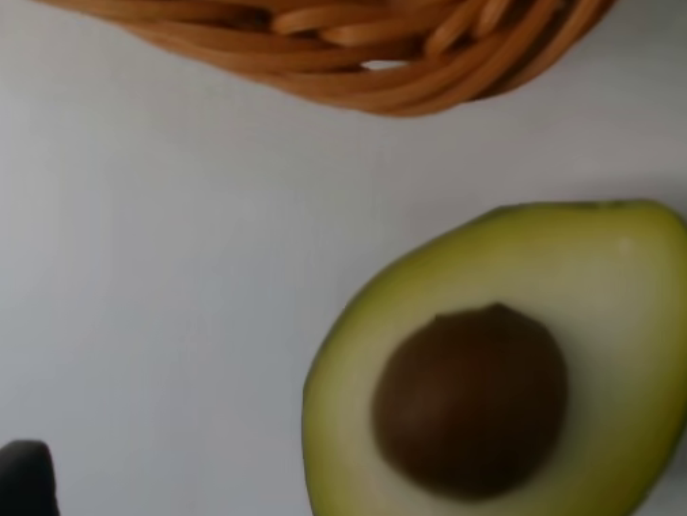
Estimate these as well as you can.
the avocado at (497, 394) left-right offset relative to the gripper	Right: 2 centimeters.
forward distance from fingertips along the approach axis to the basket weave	2 centimeters.
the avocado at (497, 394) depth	15 centimeters.
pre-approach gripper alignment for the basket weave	Left: 0 centimeters, up: 6 centimeters.
